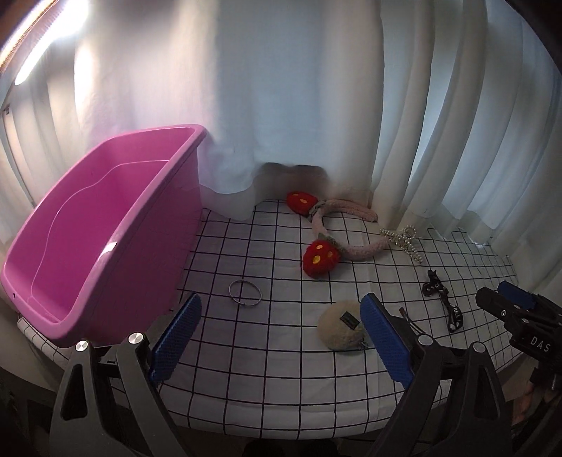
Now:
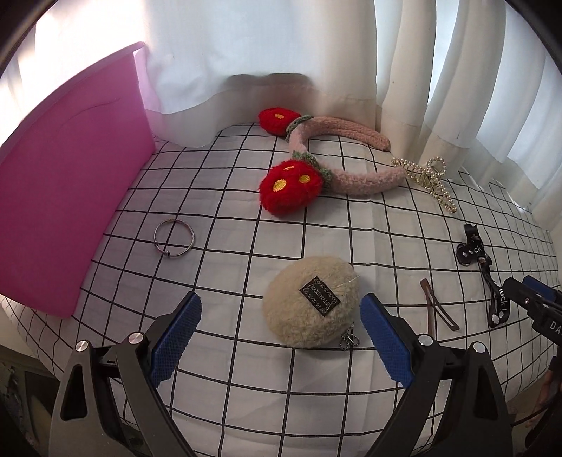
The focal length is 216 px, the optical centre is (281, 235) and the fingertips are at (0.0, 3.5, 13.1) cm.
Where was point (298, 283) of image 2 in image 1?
[337, 315]
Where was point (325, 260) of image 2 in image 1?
[348, 302]
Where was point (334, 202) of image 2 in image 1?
[345, 266]
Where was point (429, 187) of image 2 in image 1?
[404, 246]
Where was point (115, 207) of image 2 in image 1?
[182, 266]
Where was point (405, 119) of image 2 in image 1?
[390, 203]
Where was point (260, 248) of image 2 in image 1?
[306, 298]
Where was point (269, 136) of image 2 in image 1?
[294, 214]
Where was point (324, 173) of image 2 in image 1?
[340, 249]
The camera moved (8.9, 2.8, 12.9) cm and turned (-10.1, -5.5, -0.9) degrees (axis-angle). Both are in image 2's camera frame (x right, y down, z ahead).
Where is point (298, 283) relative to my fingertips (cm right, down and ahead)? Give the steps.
Match in image 1: (337, 315)
Lens distortion: too large to triangulate
Estimated depth ~ 14.5 cm
Right of the camera = (x - centre x) * depth / focal length = (298 - 281) * 14.5 / 216 = 1.1 cm
Down from the camera = (y - centre y) * depth / focal length = (283 - 235) * 14.5 / 216 = 3.2 cm
Offset = (right, down, depth) - fingertips = (1.1, 3.2, 14.5) - (0.0, 3.5, 13.1) = (1.1, -0.3, 1.4) cm
Between the fingers? maybe
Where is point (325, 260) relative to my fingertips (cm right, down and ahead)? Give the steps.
Match in image 1: (348, 302)
Lens distortion: too large to triangulate
Estimated depth ~ 15.6 cm
Right of the camera = (x - centre x) * depth / focal length = (325 - 281) * 15.6 / 216 = 3.2 cm
Down from the camera = (y - centre y) * depth / focal length = (260 - 235) * 15.6 / 216 = 1.8 cm
Offset = (right, down, depth) - fingertips = (3.2, 1.8, 15.6) - (0.0, 3.5, 13.1) = (3.2, -1.7, 2.5) cm
Between the fingers? no
